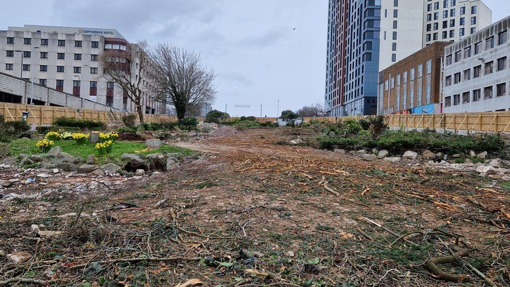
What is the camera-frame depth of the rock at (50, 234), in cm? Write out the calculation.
Opposite edges: (37, 233), (61, 233)
True span parallel to the image plane ≈ 26.8 cm
Apparent span = 61 - 37 = 24 px
Focal length ≈ 350 px
Depth = focal length × true span / apparent span = 350 × 26.8 / 24 = 390.8 cm
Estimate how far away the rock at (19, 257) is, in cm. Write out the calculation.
Opposite edges: (7, 258), (31, 255)
True span parallel to the image plane ≈ 23.0 cm
Apparent span = √((31 - 7)² + (258 - 255)²) = 24 px
Depth = focal length × true span / apparent span = 350 × 23.0 / 24 = 335.4 cm
